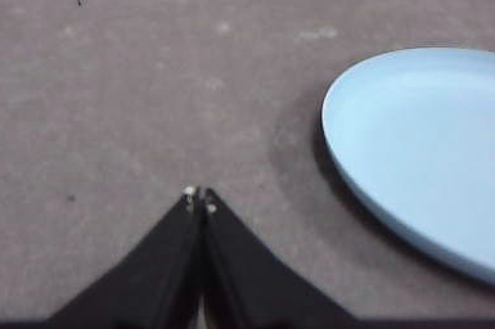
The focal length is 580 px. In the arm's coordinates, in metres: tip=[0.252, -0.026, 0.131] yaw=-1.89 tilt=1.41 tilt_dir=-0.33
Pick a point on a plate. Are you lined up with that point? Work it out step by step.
Plate: at (471, 148)
Where the gripper would land if lowered vertically: below the image
Gap right in the image ≈ 0.164 m
Gap up in the image ≈ 0.182 m
Image right, in the arm's axes = (cos(yaw), sin(yaw)) = (cos(-1.89), sin(-1.89)) = (-0.314, -0.949)
Image up, in the arm's axes = (-sin(yaw), cos(yaw)) = (0.949, -0.314)
Move = gap right × image right + gap up × image up = 0.164 × (-0.314, -0.949) + 0.182 × (0.949, -0.314) = (0.121, -0.213) m
Goal = tip + move = (0.252, -0.026) + (0.121, -0.213) = (0.373, -0.239) m
Distance to move = √(0.121² + (-0.213)²) = 0.245 m
Lined up (within 0.02 m)? 0.245 ≥ 0.02, so no
